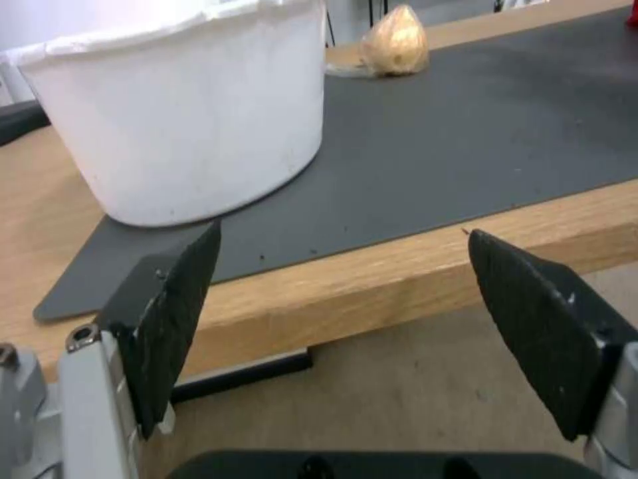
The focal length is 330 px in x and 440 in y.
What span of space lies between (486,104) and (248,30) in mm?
235

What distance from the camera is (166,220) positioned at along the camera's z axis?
23.1cm

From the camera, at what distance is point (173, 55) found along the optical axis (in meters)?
0.175

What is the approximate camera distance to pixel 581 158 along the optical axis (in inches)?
8.38

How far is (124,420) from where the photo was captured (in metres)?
0.071

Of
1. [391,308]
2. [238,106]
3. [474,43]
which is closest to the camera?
[391,308]

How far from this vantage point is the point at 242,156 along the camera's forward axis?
22.2 centimetres

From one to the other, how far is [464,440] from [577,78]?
31.69 inches

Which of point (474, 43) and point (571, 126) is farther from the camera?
point (474, 43)

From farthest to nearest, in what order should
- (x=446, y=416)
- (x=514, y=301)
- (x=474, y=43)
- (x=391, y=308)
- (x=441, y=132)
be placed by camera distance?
(x=446, y=416)
(x=474, y=43)
(x=441, y=132)
(x=391, y=308)
(x=514, y=301)

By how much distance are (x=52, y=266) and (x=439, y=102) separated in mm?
351

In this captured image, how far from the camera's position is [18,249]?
254 millimetres

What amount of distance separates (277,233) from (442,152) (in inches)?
5.44

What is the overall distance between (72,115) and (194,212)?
82mm

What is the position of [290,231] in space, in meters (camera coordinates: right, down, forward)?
(-0.018, -0.005, 0.206)

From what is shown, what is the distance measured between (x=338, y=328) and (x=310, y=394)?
95.4cm

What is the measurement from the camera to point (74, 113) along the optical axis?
0.630ft

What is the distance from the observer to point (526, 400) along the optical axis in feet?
3.110

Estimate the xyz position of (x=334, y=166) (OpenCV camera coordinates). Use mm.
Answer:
(13, -45, 263)

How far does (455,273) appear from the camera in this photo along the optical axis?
0.164 metres

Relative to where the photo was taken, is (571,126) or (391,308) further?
(571,126)

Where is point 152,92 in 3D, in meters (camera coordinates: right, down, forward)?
(-0.094, -0.063, 0.183)

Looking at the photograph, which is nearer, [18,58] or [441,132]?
[18,58]
